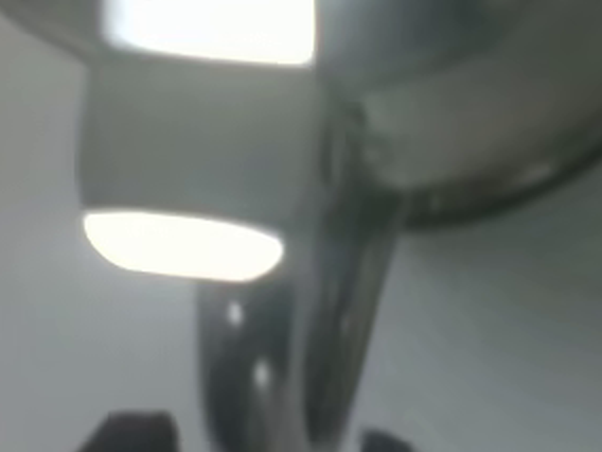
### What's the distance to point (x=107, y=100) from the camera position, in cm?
10.1 cm

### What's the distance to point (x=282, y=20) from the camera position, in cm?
9.7 cm

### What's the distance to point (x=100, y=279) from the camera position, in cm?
19.8 cm

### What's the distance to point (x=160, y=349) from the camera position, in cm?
19.6 cm

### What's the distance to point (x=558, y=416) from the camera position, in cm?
18.4 cm

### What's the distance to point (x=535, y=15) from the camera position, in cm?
10.5 cm

